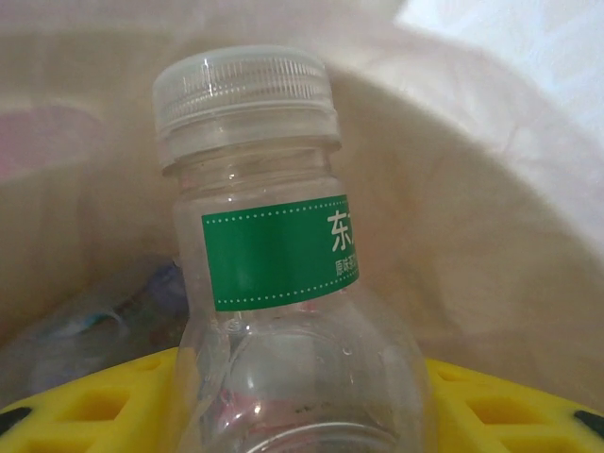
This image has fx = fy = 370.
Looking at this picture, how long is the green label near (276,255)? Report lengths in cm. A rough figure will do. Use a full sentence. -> The longest visible dimension of the green label near (276,255) is 3 centimetres.
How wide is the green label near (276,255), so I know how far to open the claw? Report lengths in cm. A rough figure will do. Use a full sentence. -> In reality, the green label near (276,255) is 2 centimetres wide.
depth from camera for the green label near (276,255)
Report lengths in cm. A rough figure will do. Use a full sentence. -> The distance between the camera and the green label near (276,255) comes out to 7 centimetres.
